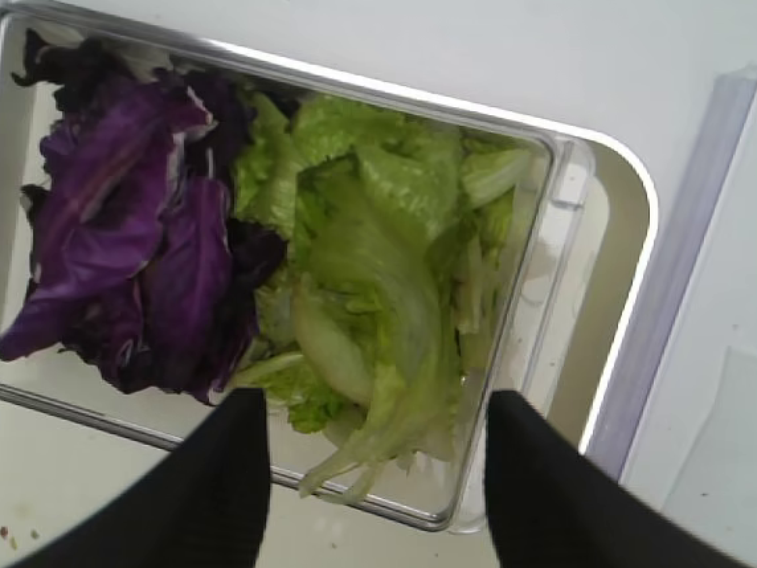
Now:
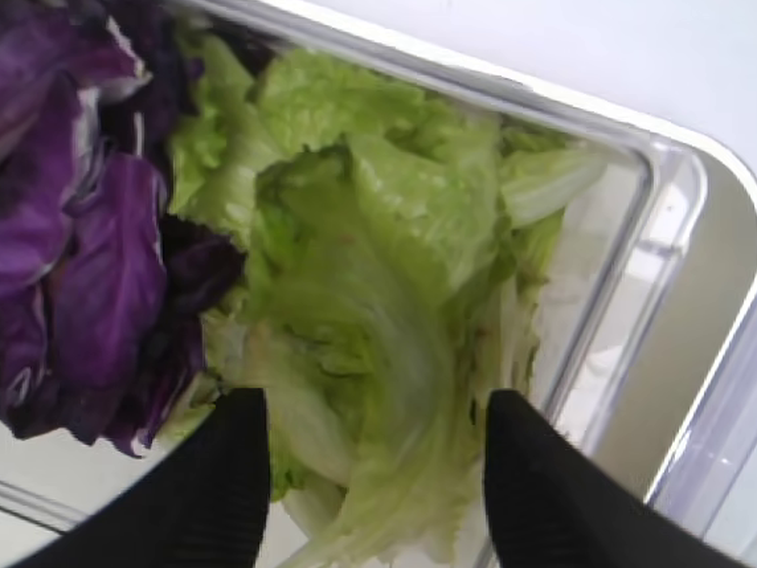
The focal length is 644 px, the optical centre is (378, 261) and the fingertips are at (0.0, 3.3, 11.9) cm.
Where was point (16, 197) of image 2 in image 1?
[125, 212]
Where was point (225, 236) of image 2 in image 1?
[272, 229]
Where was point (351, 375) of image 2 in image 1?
[367, 312]
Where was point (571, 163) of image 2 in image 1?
[509, 158]
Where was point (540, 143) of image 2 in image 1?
[489, 148]
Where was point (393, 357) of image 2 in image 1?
[397, 306]
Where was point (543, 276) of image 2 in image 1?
[501, 242]
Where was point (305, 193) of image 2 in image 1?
[329, 184]
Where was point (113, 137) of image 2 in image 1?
[193, 165]
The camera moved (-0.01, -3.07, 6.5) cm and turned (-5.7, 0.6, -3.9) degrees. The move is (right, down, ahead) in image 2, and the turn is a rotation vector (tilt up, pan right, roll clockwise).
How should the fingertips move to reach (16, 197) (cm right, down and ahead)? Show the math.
Match in image 1: (125, 212)
Lens distortion: small
With the camera's turn undone = (125, 212) rotated by (5.7, -0.6, 3.9) degrees = (120, 129)
Disparity in x = 120 - 16 = 104 px
Pixels from centre = 120 - 378 = -258 px
Depth = (focal length * move right - pixels from centre * move ahead) / disparity = (644 * (-0.01) - (-258) * 6.5) / 104 = (-6.44 - (-1677)) / 104 = 1670.56 / 104 = 16.1 cm
Right of the camera: about -8.9 cm
Down from the camera: about -1.6 cm
Offset = (right, down, depth) - fingertips = (-8.9, -1.6, 16.1) - (0.0, 3.3, 11.9) = (-8.9, -4.9, 4.2) cm
If I closed now, would that point be between the fingertips? no
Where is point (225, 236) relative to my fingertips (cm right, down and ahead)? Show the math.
Match in image 1: (272, 229)
Lens distortion: small
With the camera's turn undone = (272, 229) rotated by (5.7, -0.6, 3.9) degrees = (269, 157)
Disparity in y = 157 - 236 = -79 px
Pixels from centre = 157 - 261 = -104 px
Depth = (focal length * move down - pixels from centre * move ahead) / disparity = (644 * (-3.07) - (-104) * 6.5) / (-79) = (-1977.08 - (-676)) / (-79) = -1301.08 / (-79) = 16.5 cm
Right of the camera = (x - centre x) * depth / focal length = (225 - 378) * 16.5 / 644 = -3.9 cm
Down from the camera = (y - centre y) * depth / focal length = (236 - 261) * 16.5 / 644 = -0.6 cm
Offset = (right, down, depth) - fingertips = (-3.9, -0.6, 16.5) - (0.0, 3.3, 11.9) = (-3.9, -3.9, 4.6) cm
If I closed now, would that point be between the fingertips? no
